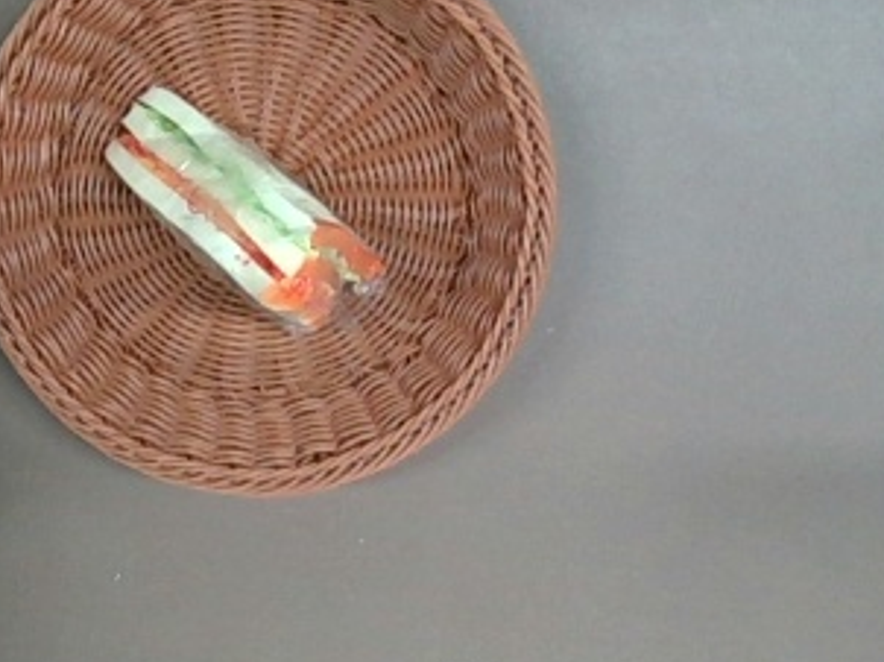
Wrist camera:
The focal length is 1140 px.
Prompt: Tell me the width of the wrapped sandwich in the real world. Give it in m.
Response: 0.053

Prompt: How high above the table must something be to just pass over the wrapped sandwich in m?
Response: 0.132

